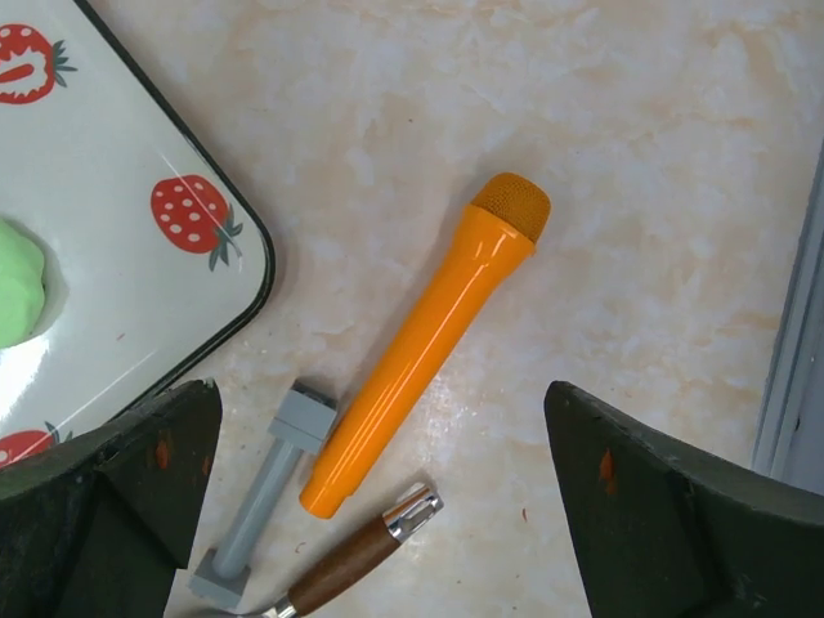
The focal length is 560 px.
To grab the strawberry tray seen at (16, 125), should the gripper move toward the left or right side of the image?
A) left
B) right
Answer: A
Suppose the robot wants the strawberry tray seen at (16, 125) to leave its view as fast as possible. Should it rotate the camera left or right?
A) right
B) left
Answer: A
